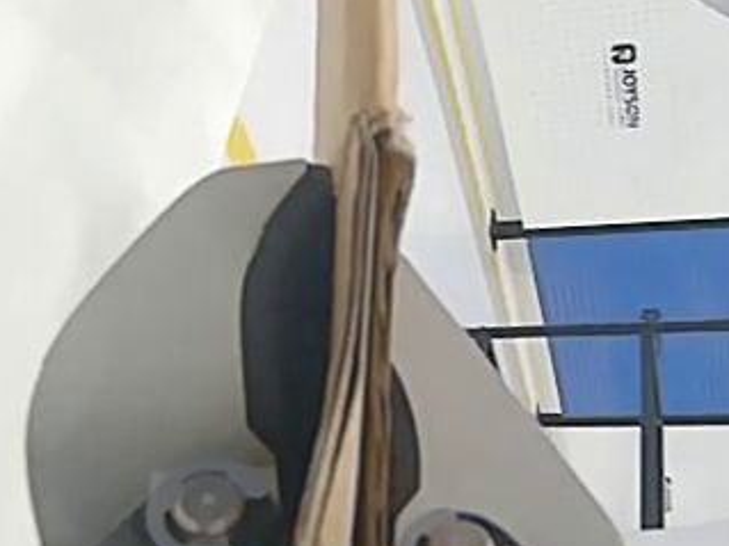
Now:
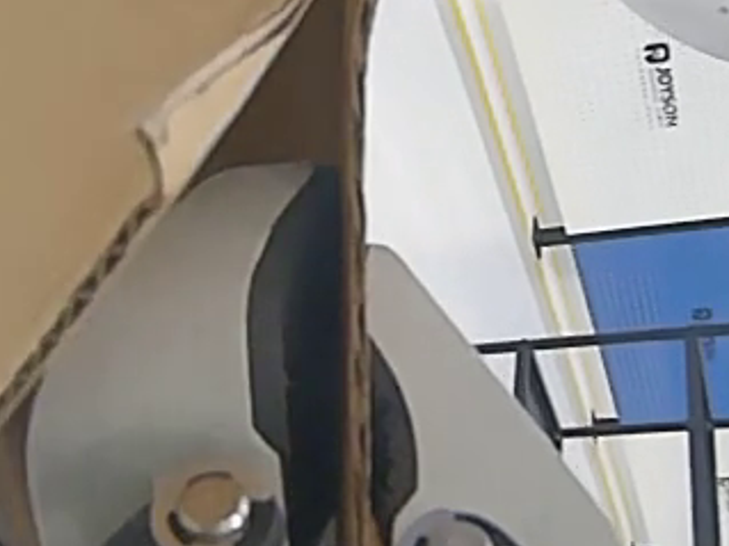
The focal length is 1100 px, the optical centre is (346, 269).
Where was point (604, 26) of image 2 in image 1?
[573, 23]
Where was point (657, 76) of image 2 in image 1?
[622, 77]
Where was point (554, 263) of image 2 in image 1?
[508, 256]
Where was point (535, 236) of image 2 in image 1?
[492, 228]
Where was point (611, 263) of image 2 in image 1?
[564, 259]
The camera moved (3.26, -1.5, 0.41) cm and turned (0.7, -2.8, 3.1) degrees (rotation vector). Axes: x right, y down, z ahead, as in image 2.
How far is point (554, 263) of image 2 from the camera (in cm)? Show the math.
Same point in image 1: (508, 256)
Lens distortion: small
With the camera's turn undone = (508, 256) rotated by (-0.7, 2.8, -3.1) degrees = (563, 259)
Shift in x = 563 - 554 = 9 px, too small to triangulate
Estimated depth ≈ 386.8 cm
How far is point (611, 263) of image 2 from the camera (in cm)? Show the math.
Same point in image 1: (564, 259)
Lens distortion: small
With the camera's turn undone = (564, 259) rotated by (-0.7, 2.8, -3.1) degrees = (620, 259)
Shift in x = 620 - 611 = 9 px, too small to triangulate
Estimated depth ≈ 379.9 cm
